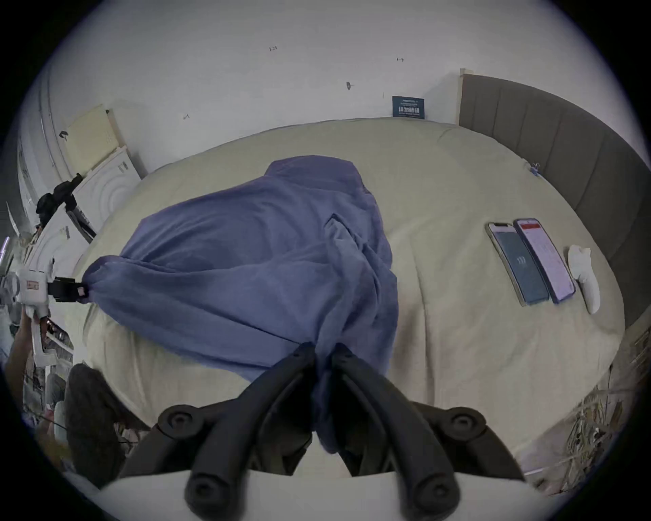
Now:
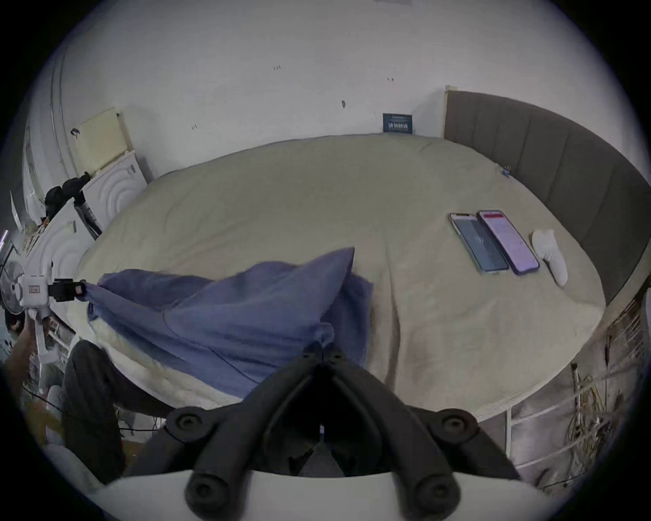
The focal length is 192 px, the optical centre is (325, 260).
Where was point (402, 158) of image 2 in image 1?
[421, 147]
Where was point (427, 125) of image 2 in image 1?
[440, 110]
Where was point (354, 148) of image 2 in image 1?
[364, 133]
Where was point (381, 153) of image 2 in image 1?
[396, 140]
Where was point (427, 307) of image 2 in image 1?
[469, 360]
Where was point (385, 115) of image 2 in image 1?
[394, 98]
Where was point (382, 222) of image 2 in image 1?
[410, 234]
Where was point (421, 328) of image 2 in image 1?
[460, 390]
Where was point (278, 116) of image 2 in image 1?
[276, 100]
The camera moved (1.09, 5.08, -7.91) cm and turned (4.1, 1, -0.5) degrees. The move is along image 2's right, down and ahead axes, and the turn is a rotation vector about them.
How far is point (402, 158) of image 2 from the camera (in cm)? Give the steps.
Match in image 1: (421, 147)
Lens distortion: too large to triangulate
Depth ≈ 53.4 cm
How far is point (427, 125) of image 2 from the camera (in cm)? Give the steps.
Match in image 1: (440, 110)
Lens distortion: too large to triangulate
Depth ≈ 86.6 cm
